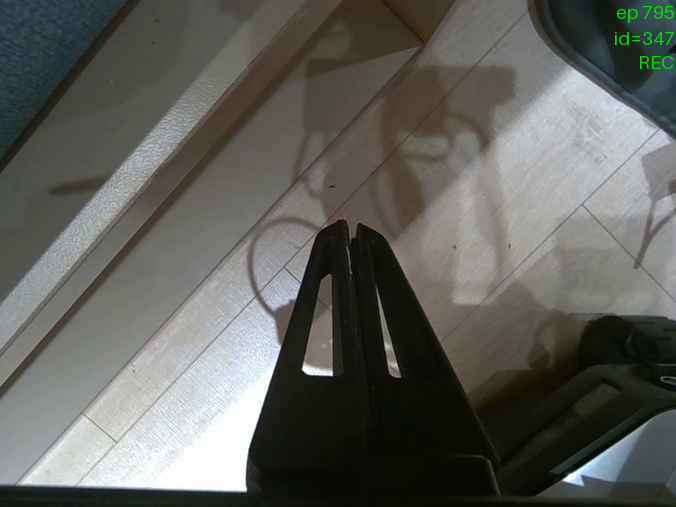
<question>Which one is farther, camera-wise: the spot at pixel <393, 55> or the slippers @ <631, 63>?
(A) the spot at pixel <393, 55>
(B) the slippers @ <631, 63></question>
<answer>(B)</answer>
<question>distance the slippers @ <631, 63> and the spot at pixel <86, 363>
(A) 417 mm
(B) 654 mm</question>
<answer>(B)</answer>
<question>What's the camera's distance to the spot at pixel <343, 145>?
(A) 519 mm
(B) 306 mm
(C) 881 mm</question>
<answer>(A)</answer>
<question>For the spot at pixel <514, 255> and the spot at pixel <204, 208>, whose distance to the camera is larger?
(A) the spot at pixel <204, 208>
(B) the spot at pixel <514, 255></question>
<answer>(B)</answer>
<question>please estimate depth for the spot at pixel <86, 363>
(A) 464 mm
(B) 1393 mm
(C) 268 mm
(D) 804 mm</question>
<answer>(A)</answer>
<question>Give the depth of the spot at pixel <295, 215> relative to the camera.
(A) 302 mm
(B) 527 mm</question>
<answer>(B)</answer>
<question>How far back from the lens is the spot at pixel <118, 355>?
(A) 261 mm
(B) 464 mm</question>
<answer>(B)</answer>
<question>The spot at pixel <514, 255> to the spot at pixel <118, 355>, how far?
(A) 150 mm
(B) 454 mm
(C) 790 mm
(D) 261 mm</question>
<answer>(B)</answer>
